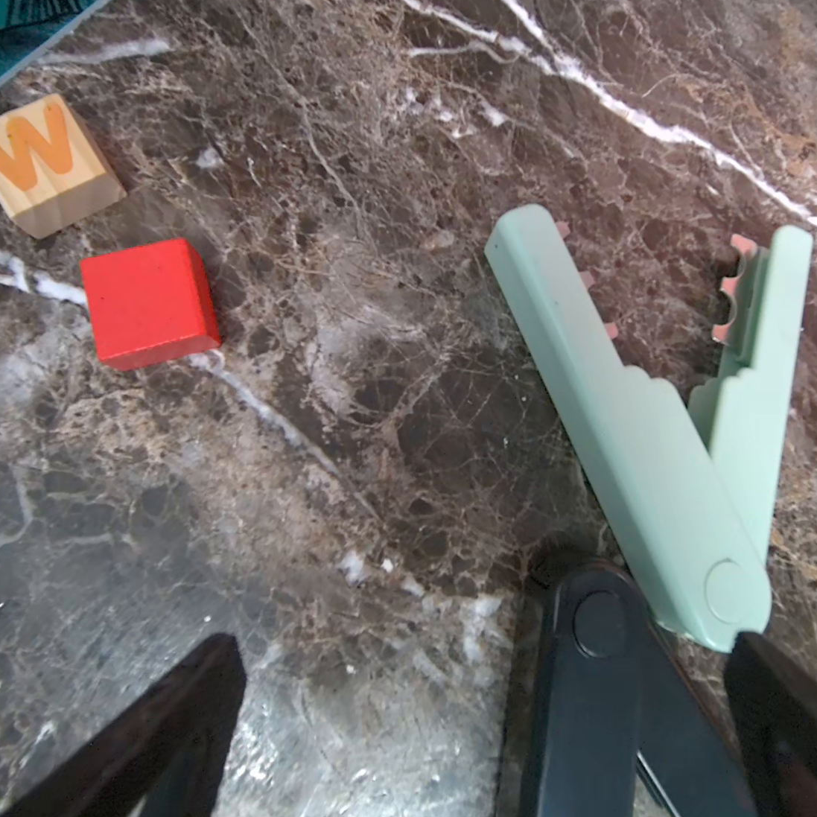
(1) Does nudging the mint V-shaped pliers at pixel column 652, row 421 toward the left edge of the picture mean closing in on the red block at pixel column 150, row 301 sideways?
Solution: Yes
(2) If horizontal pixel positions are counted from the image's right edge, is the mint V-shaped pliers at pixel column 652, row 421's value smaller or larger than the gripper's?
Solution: Smaller
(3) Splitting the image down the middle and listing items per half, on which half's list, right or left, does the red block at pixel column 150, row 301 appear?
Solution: Left
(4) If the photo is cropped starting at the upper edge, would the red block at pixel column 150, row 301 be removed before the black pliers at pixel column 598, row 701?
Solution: Yes
